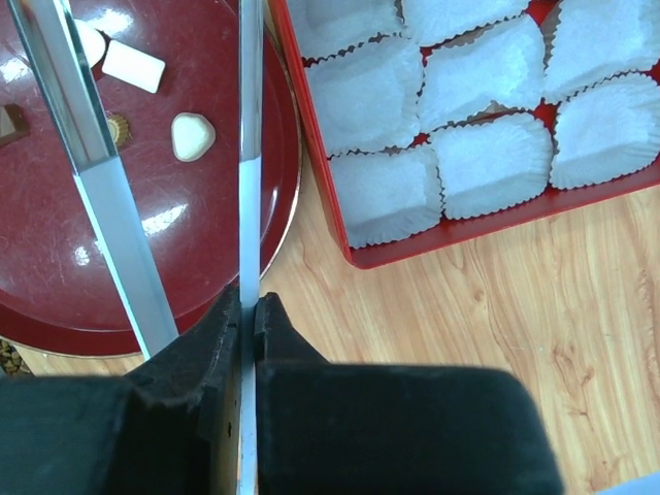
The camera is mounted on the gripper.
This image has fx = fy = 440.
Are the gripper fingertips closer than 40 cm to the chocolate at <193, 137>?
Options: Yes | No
Yes
